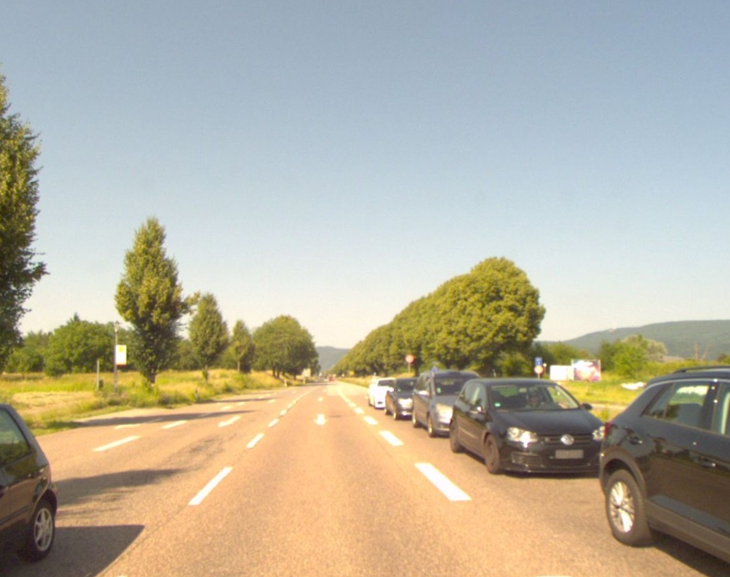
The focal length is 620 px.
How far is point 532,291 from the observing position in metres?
79.0

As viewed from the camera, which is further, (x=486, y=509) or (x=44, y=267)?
(x=44, y=267)

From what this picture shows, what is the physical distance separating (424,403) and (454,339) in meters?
63.7

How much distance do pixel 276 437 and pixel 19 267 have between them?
32.6ft

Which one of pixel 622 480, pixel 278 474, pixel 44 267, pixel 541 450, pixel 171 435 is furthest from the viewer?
pixel 44 267

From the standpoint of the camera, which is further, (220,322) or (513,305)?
(513,305)

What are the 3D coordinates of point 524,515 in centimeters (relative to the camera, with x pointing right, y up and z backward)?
(187, -266, -714)

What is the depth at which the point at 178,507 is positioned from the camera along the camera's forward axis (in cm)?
755

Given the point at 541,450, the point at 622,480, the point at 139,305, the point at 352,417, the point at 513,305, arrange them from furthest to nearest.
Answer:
1. the point at 513,305
2. the point at 139,305
3. the point at 352,417
4. the point at 541,450
5. the point at 622,480

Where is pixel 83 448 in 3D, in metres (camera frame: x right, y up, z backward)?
(-6.84, -3.82, -14.11)

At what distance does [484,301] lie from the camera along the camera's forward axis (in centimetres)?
7971

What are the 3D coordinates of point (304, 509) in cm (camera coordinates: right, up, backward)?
(-75, -271, -730)

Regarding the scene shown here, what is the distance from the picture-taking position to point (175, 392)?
143ft

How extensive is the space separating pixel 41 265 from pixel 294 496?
1663cm

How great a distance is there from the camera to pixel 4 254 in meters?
17.9

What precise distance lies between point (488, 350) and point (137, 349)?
49382 mm

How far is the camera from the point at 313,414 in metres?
25.2

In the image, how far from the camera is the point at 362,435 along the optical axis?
641 inches

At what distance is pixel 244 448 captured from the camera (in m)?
13.7

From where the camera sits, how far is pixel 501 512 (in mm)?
7264

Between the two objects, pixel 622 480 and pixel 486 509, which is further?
pixel 486 509

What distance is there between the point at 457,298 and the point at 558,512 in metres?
75.0

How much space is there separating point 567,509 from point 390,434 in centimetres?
936
